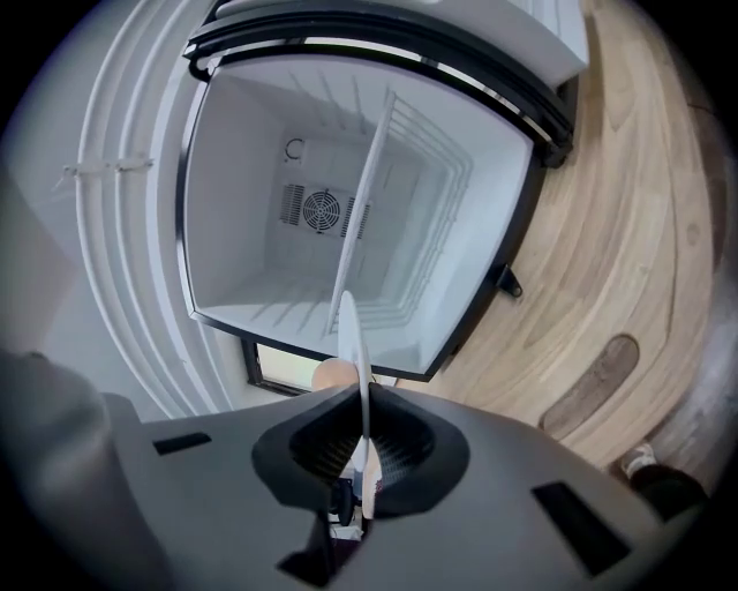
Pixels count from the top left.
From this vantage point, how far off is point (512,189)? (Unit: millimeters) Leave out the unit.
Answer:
154
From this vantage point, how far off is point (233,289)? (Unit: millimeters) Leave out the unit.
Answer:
296
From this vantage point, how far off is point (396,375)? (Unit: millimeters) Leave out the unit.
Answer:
282
